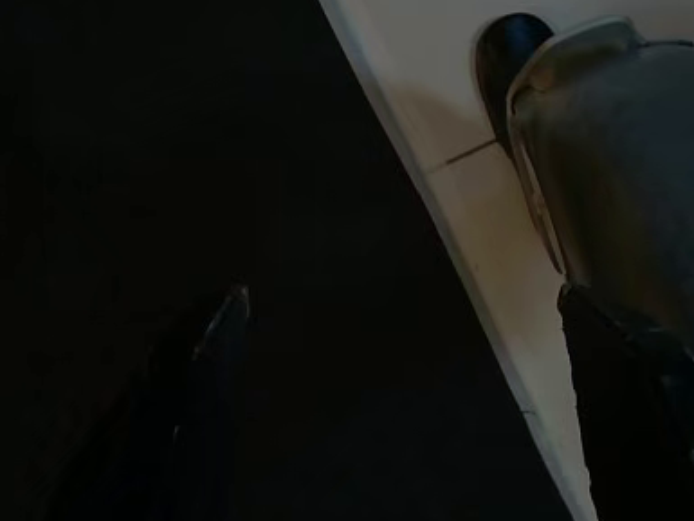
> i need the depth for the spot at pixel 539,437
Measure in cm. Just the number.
61.1
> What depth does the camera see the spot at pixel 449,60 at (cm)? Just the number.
56.7
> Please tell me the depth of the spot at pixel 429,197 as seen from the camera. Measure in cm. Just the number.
58.7
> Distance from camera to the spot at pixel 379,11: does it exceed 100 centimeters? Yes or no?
No
